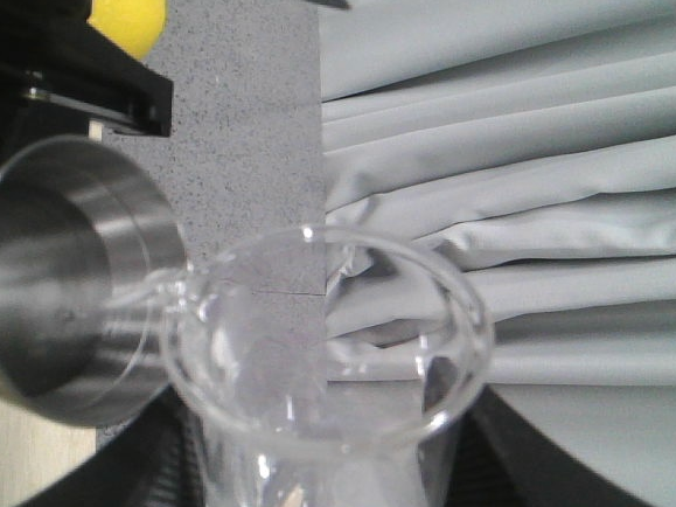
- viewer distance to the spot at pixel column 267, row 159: 481 mm.
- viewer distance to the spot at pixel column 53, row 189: 98 mm.
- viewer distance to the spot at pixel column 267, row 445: 61 mm.
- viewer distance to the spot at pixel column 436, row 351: 113 mm.
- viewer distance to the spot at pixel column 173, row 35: 371 mm.
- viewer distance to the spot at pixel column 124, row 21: 213 mm.
